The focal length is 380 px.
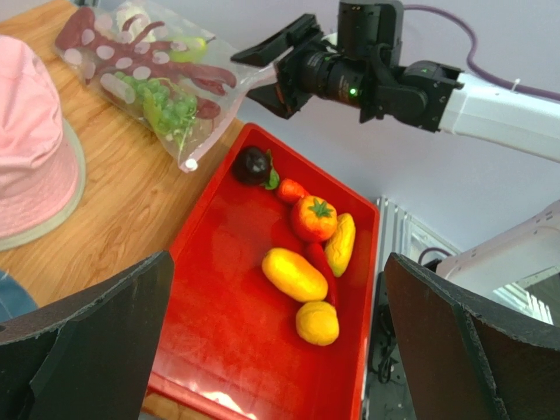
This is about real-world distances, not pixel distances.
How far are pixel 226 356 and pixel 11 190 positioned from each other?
30.7 centimetres

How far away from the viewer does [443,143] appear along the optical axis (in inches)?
29.47

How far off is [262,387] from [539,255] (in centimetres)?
38.2

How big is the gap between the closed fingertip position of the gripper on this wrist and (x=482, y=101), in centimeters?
34.8

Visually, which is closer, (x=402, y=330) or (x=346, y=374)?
(x=402, y=330)

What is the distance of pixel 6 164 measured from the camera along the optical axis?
1.152ft

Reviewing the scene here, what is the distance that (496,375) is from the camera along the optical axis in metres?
0.07

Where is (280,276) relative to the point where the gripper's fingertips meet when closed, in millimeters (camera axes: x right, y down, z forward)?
(1, 75, 392)

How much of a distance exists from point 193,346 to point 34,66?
1.207 feet

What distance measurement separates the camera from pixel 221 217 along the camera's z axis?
597 millimetres

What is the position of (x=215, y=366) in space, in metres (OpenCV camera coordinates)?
(-0.080, 0.195, 0.469)

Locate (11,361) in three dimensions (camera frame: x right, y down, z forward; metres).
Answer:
(-0.043, 0.024, 0.060)

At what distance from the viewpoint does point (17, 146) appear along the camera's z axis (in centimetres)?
38.2

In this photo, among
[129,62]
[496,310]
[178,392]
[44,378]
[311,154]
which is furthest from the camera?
[311,154]

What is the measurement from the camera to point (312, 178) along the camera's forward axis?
0.68 metres

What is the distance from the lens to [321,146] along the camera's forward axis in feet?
2.71

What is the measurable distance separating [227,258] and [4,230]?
276 millimetres

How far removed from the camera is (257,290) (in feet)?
1.84

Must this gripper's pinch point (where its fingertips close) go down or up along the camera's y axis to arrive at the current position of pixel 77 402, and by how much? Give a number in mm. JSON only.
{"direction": "down", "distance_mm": 20}

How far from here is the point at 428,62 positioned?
440 millimetres

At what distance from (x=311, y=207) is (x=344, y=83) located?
23.2cm

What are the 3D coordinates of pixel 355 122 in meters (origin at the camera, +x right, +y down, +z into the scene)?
(0.153, -0.176, 0.768)

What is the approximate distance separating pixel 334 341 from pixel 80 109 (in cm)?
51.6

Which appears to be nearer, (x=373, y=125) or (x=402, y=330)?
(x=402, y=330)

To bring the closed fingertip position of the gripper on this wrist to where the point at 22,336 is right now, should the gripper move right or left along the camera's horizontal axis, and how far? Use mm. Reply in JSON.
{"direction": "left", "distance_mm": 45}

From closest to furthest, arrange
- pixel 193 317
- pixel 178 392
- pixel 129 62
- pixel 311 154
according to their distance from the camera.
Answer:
pixel 178 392 → pixel 193 317 → pixel 129 62 → pixel 311 154

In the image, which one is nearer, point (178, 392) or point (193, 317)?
point (178, 392)
